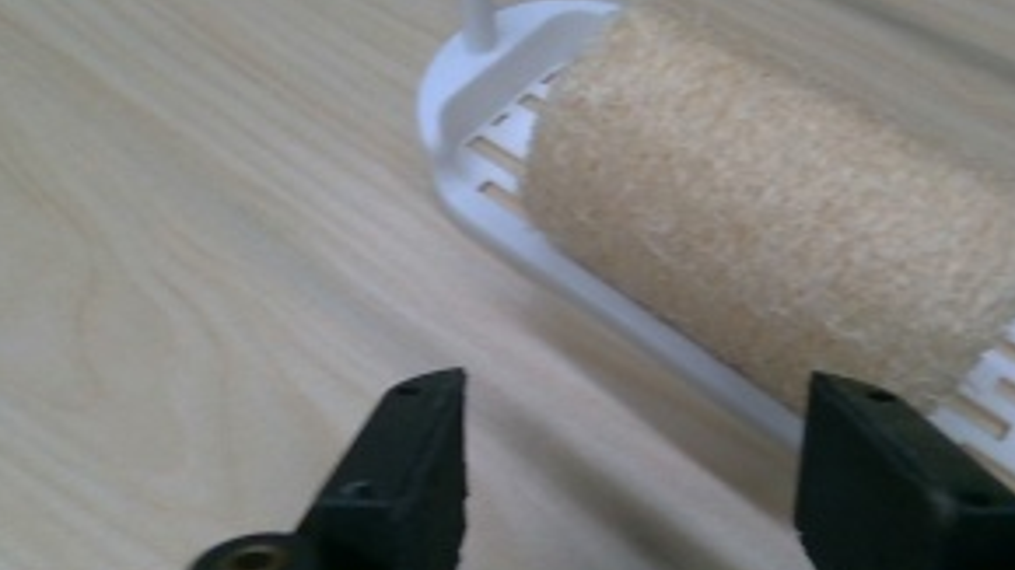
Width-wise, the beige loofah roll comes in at 1.7 inches.
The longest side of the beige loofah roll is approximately 3.1 inches.
